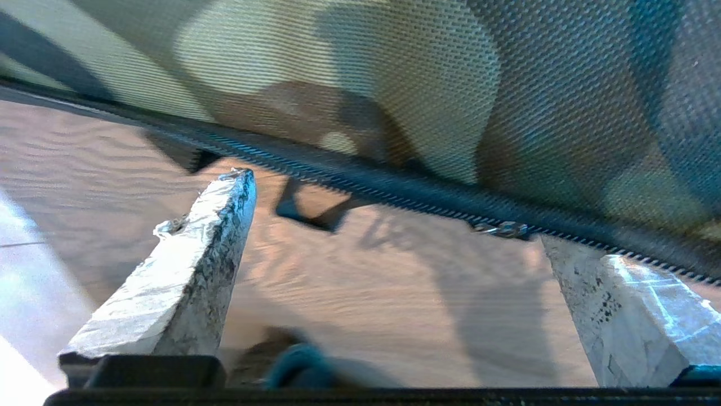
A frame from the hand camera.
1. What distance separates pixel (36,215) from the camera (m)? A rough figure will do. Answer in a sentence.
Pixel (36,215) has a depth from the camera of 0.50 m.
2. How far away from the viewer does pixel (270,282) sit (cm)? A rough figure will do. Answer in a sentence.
From the viewpoint of this photo, pixel (270,282) is 40 cm away.
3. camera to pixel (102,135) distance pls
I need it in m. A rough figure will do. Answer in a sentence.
The camera is separated from pixel (102,135) by 0.37 m.
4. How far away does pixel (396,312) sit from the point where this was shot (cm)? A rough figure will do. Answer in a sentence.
Measured from the camera, pixel (396,312) is 36 cm away.
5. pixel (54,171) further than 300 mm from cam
Yes.
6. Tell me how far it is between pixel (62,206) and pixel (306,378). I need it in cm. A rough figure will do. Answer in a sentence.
A string stretched from pixel (62,206) to pixel (306,378) would measure 38 cm.
